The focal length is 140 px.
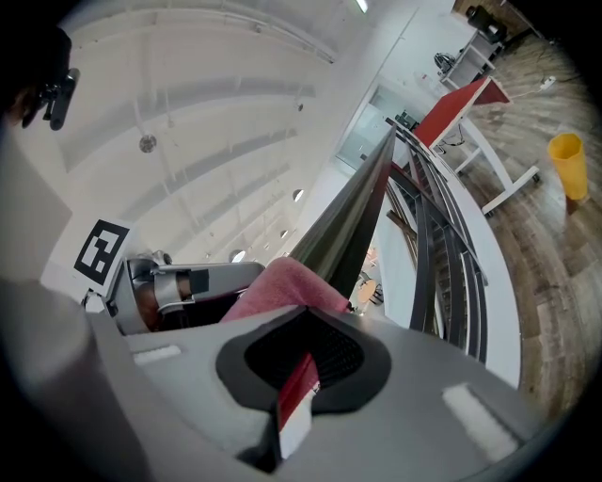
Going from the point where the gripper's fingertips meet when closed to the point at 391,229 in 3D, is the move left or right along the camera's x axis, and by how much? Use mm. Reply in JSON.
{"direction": "right", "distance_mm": 1595}

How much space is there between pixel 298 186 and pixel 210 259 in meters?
4.219

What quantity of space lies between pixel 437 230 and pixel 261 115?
434.7 cm

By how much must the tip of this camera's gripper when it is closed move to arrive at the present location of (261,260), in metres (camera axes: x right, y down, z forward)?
(-1.811, 0.825, 5.528)

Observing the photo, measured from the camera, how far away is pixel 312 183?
5.194m

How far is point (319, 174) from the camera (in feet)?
15.842

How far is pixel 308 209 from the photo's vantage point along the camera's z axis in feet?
20.052

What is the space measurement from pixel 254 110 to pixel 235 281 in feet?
11.512

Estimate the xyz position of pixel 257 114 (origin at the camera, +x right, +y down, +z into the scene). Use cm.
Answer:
(-103.0, -260.6, 232.9)

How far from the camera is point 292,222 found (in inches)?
261.32

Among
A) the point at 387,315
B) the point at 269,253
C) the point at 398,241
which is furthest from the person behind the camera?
the point at 269,253

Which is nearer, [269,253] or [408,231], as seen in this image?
[408,231]

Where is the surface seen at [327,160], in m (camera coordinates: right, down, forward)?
(0.707, -2.598, 4.347)

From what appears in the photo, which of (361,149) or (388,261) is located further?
(361,149)

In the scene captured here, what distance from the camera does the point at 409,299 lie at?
1785 millimetres

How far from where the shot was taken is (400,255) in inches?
84.72

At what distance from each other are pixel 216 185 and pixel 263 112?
190.8 centimetres

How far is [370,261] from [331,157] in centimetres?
467.5

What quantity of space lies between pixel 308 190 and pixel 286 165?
1.444m

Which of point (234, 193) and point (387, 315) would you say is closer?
point (387, 315)

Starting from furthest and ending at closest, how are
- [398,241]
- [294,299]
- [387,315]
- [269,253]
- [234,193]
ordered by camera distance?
[269,253] → [234,193] → [398,241] → [387,315] → [294,299]

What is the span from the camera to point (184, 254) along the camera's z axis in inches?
112.87

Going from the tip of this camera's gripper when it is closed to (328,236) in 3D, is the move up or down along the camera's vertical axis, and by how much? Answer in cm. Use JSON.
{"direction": "up", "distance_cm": 5.5}

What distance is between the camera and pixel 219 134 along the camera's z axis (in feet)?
6.594

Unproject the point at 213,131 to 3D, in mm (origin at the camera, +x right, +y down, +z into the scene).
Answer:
(-1625, -1891, 1886)

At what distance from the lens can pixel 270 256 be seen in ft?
19.108

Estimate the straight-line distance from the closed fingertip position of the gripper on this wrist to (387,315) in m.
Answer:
2.079
